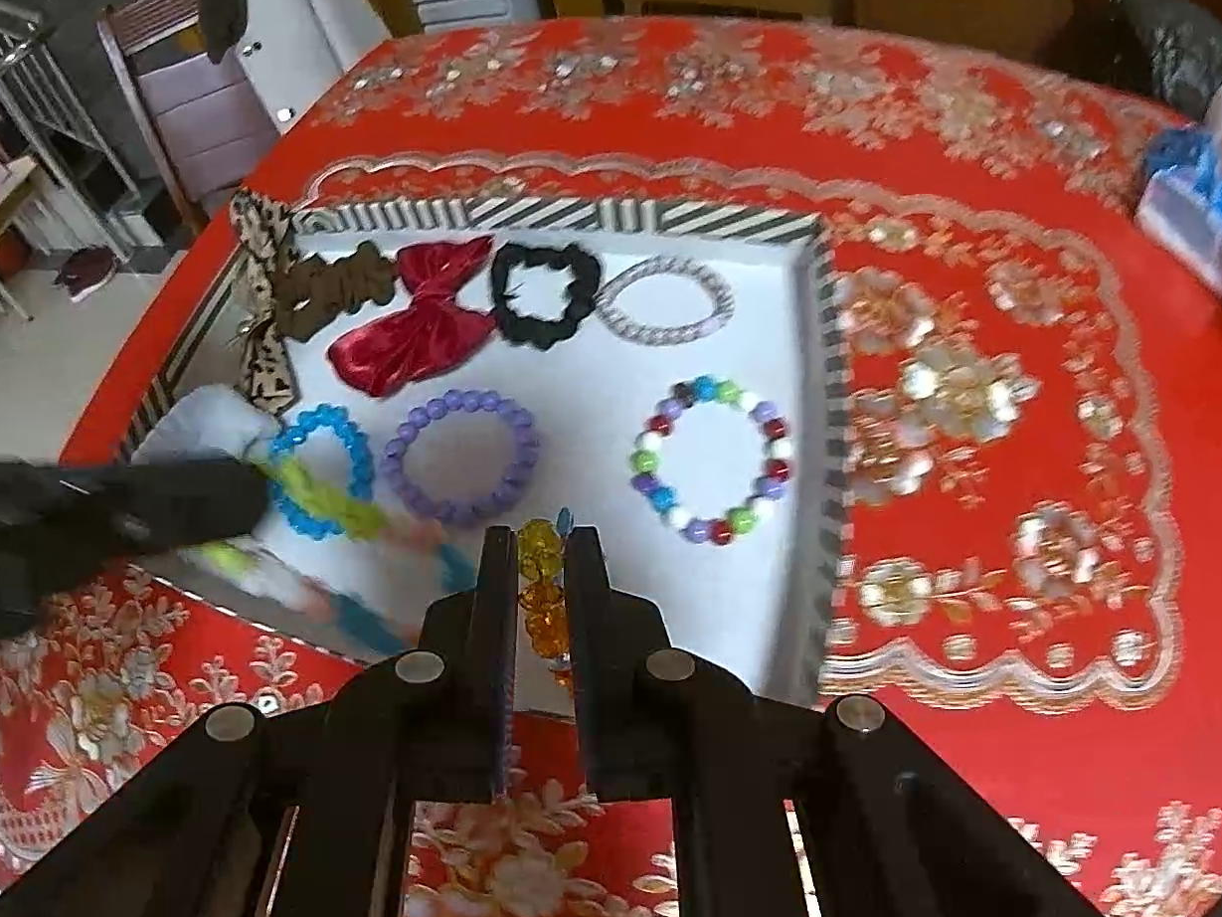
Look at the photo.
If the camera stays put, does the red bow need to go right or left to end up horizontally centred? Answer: right
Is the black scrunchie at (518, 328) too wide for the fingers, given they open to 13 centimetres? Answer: No.
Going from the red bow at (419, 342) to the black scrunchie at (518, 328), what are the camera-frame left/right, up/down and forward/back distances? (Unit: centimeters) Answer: right by 4.6, up by 0.7 and forward by 1.1
